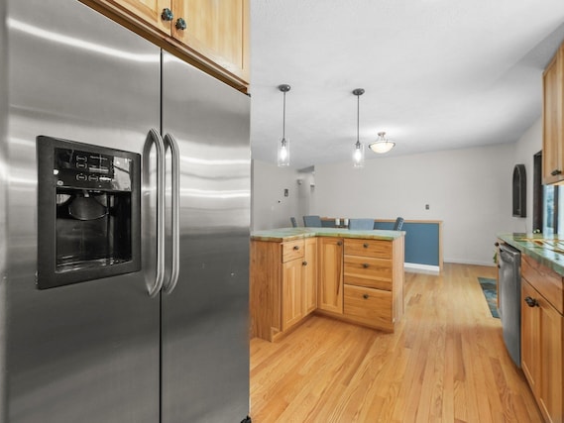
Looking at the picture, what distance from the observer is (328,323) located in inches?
106

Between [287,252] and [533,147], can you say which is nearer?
[287,252]

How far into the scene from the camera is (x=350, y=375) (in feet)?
6.07

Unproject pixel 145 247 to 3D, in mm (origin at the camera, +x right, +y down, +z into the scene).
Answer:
(-408, 106, 821)

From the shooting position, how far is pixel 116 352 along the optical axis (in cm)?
77

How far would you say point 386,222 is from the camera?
17.9ft

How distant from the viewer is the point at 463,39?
6.62 feet

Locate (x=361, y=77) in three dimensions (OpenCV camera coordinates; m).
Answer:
(0.75, -1.26, 2.63)

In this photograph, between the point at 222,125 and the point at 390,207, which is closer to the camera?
the point at 222,125

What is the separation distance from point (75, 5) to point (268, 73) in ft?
6.87

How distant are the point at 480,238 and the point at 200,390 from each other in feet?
20.7

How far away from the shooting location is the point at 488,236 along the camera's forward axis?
5.59m

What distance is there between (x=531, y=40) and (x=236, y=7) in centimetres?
219

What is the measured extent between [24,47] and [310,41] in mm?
1884

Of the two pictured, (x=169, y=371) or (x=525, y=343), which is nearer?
(x=169, y=371)

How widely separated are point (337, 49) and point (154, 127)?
6.07 ft

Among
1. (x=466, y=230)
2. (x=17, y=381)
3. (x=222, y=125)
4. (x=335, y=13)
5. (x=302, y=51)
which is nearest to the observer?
(x=17, y=381)

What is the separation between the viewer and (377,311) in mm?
2488

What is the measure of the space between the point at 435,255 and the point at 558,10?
12.7ft

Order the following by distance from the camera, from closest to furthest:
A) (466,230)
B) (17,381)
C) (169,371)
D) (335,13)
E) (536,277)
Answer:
(17,381) → (169,371) → (536,277) → (335,13) → (466,230)

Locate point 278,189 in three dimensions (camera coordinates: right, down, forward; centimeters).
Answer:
(-12, -63, 803)

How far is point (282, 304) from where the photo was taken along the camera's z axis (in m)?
2.30

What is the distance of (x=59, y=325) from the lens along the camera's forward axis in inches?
26.0
